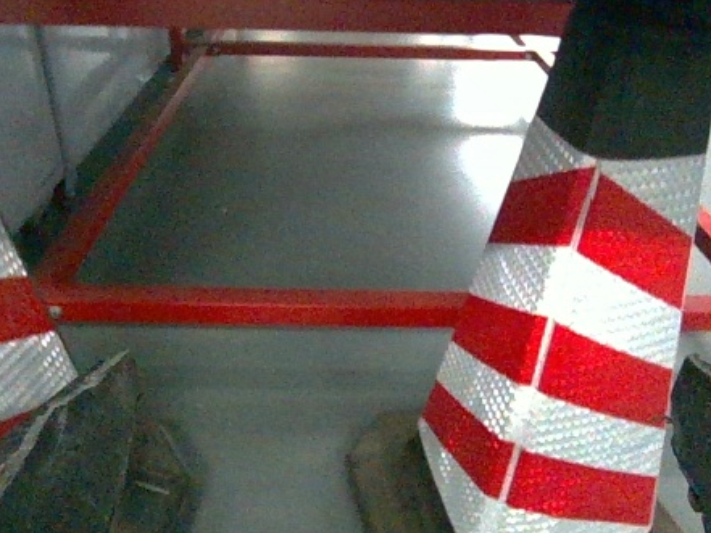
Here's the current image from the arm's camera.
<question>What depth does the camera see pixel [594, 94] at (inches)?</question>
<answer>18.1 inches</answer>
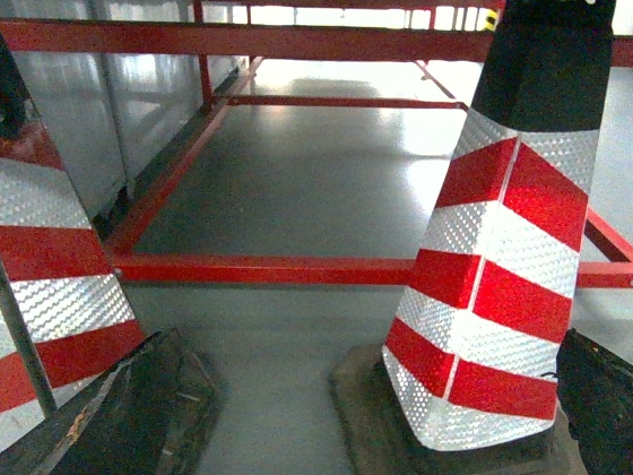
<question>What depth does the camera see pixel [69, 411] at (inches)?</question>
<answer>2.9 inches</answer>
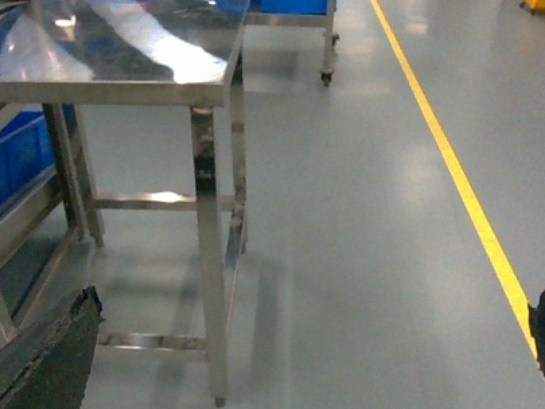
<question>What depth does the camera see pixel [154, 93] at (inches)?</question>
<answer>32.4 inches</answer>
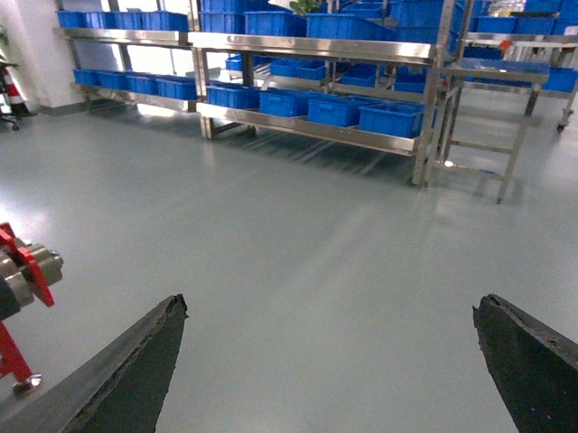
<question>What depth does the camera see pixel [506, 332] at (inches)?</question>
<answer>3.5 inches</answer>
